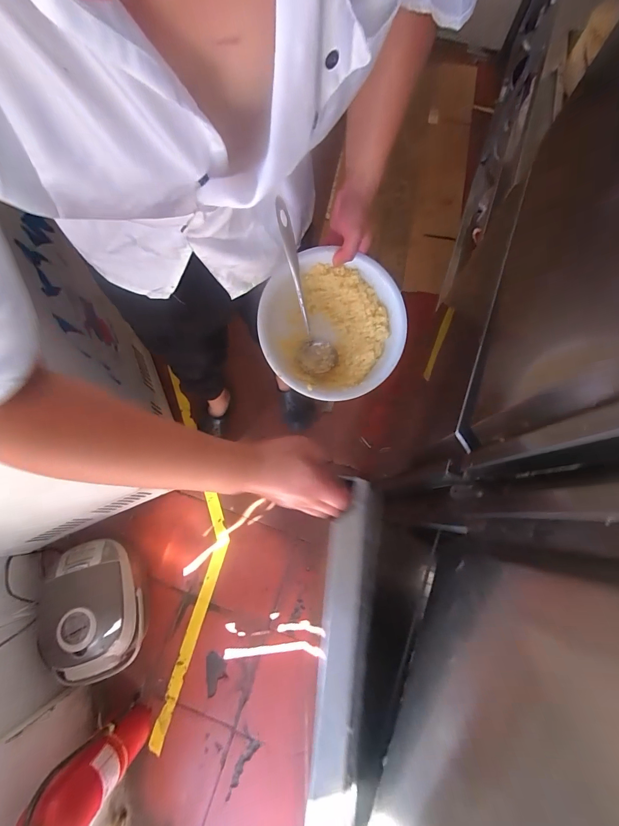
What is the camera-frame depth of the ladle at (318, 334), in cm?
56.1
